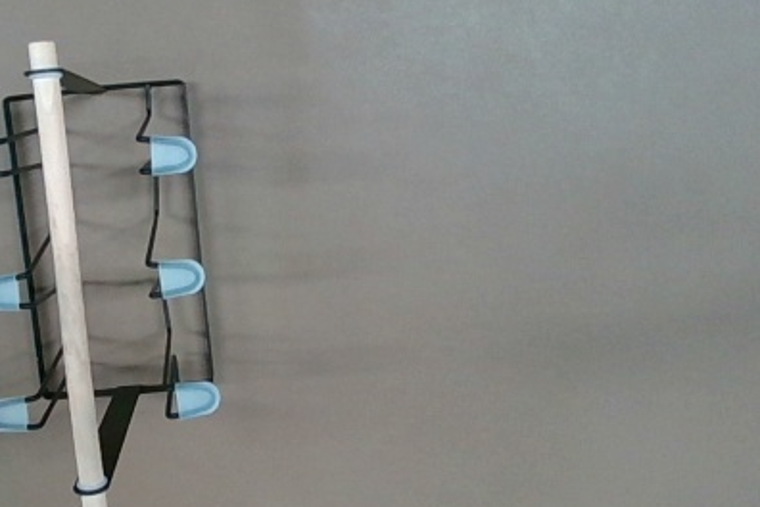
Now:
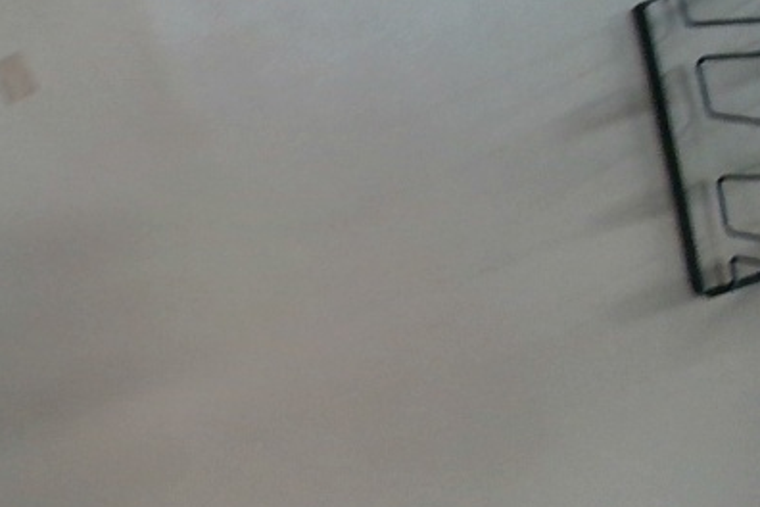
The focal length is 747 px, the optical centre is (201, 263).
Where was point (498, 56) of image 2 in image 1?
[625, 56]
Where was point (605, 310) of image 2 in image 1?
[669, 336]
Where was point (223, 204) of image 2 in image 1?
[325, 134]
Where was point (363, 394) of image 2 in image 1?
[412, 361]
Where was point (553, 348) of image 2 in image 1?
[609, 362]
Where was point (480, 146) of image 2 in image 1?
[587, 141]
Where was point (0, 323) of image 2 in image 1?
[76, 197]
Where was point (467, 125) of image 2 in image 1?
[579, 116]
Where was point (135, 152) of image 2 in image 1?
[254, 60]
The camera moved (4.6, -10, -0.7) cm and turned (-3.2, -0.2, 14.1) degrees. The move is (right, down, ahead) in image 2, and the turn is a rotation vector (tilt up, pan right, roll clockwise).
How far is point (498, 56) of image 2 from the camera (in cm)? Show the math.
Same point in image 1: (625, 56)
Lens distortion: small
Corrected for the turn = (625, 56) rotated by (3.2, 0.2, -14.1) degrees = (568, -90)
Parallax in y = -90 - 56 = -146 px
Pixels from centre = -90 - 263 = -353 px
Depth = (focal length * move down - pixels from centre * move ahead) / parallax = (747 * (-10) - (-353) * (-0.7)) / (-146) = (-7470 - 247.1) / (-146) = -7717.1 / (-146) = 52.9 cm
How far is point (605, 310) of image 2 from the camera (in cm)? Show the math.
Same point in image 1: (669, 336)
Lens distortion: small
Corrected for the turn = (669, 336) rotated by (3.2, 0.2, -14.1) degrees = (671, 178)
Parallax in y = 178 - 310 = -132 px
Pixels from centre = 178 - 263 = -85 px
Depth = (focal length * move down - pixels from centre * move ahead) / parallax = (747 * (-10) - (-85) * (-0.7)) / (-132) = (-7470 - 59.5) / (-132) = -7529.5 / (-132) = 57.0 cm
